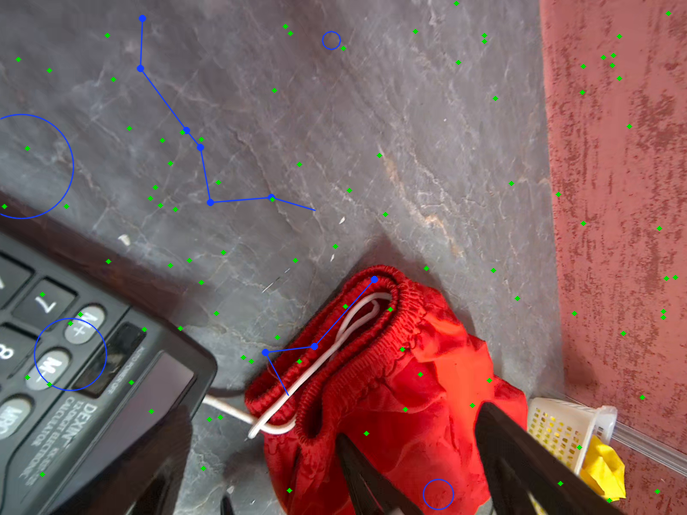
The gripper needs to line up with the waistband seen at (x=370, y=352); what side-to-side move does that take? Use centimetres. Right by 3.0 cm.
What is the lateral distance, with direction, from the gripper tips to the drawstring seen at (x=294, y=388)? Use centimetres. Left by 2.5 cm.
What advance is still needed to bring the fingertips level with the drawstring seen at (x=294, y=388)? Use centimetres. 8.2 cm.
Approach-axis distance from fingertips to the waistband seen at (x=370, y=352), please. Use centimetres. 10.1 cm.
